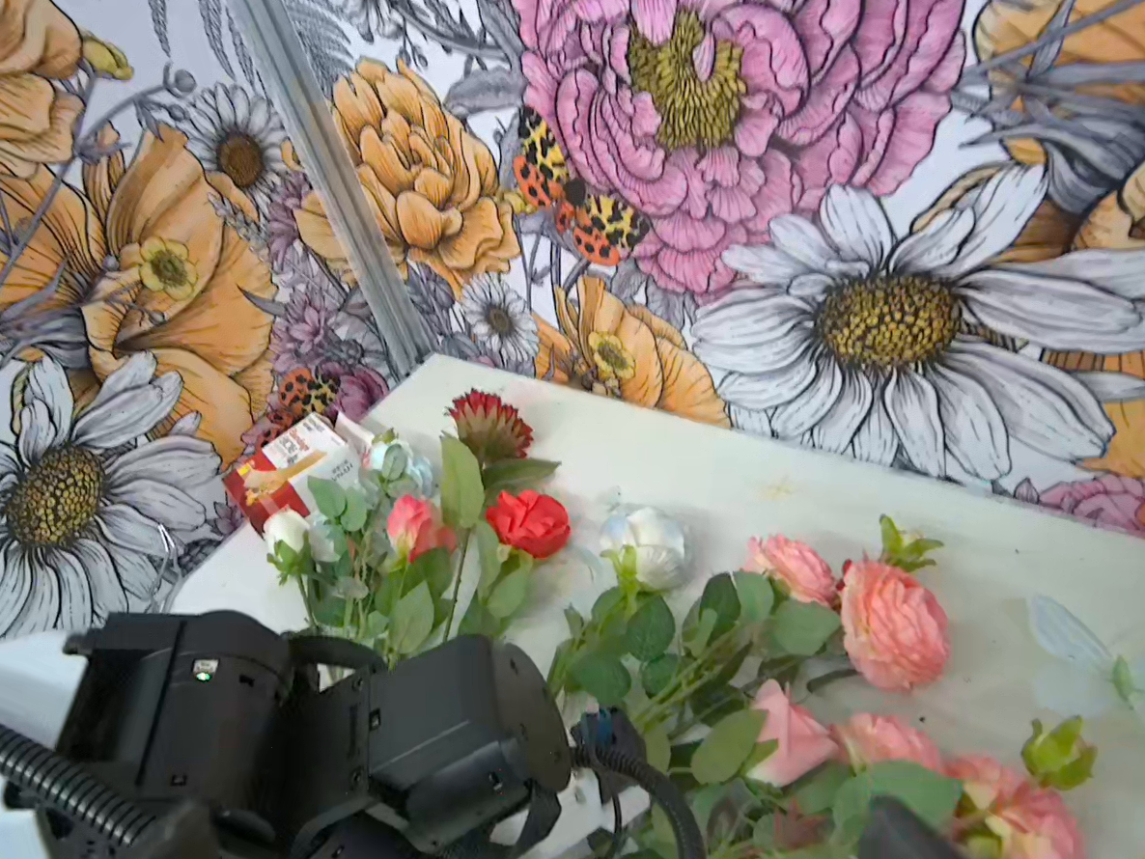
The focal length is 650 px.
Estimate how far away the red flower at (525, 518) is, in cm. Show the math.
Real size ≈ 7.1 cm
Edge pixels: (495, 504), (568, 539)
Size in pixels = √((568 - 495)² + (539 - 504)²) = 81 px
Distance from the camera = focal length × real size / size in pixels = 650 × 7.1 / 81 = 57.0 cm
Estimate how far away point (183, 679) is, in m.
0.220
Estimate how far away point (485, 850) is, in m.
0.274
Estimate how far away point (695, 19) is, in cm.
45.6
